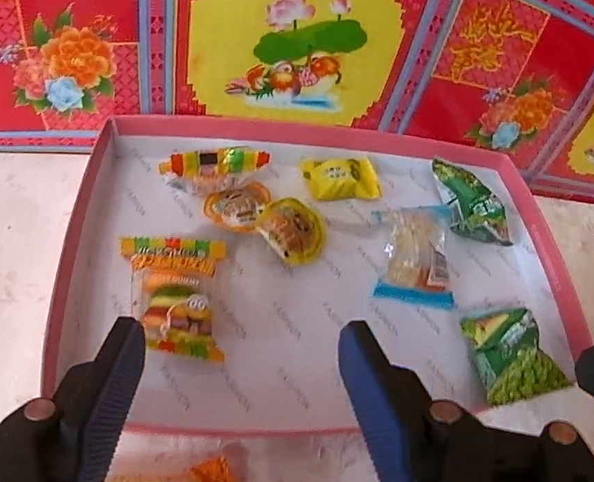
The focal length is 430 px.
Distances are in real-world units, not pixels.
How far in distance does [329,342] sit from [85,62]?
0.195 m

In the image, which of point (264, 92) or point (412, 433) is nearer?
point (412, 433)

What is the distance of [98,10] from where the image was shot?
170mm

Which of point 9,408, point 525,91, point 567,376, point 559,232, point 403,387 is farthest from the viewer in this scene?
point 559,232

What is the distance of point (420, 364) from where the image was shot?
209 millimetres

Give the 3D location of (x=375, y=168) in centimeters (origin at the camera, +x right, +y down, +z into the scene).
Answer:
(5.3, -4.7, 27.6)

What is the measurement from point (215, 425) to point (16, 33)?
0.722ft

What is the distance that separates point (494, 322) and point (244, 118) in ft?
0.599

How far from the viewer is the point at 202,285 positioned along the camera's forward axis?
183 mm

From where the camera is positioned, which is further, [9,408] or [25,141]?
[25,141]

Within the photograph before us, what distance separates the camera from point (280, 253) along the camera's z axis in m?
0.206

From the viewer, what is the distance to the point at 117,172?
0.232 metres

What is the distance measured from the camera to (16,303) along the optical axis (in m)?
0.176

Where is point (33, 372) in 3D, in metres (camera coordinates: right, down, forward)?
(-0.118, 0.063, 0.160)

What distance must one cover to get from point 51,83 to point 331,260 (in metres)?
0.189

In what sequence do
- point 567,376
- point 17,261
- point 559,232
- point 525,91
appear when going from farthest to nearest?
point 559,232
point 525,91
point 567,376
point 17,261

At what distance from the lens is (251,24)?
0.635ft

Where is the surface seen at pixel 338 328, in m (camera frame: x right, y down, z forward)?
(0.021, 0.044, 0.211)

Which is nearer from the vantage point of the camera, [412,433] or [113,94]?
[412,433]

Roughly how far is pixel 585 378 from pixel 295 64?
8.12 inches

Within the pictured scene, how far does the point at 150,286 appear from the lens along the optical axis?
0.178m

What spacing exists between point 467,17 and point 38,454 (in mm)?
258

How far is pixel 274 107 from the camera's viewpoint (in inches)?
9.46
